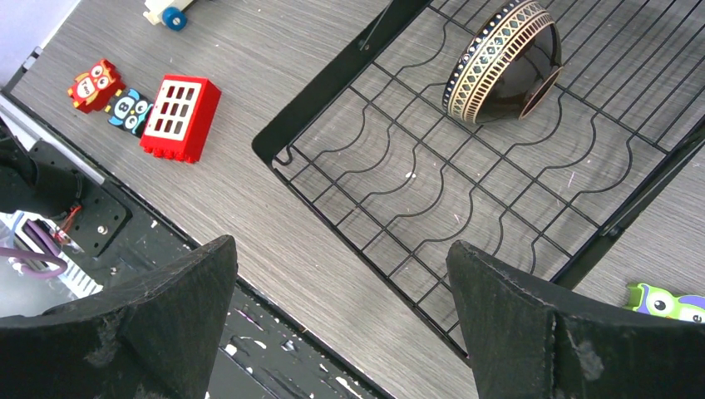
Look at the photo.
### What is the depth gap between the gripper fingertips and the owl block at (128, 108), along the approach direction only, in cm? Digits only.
30.8

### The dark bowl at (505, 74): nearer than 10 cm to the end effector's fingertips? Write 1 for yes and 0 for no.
0

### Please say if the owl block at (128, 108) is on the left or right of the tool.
left

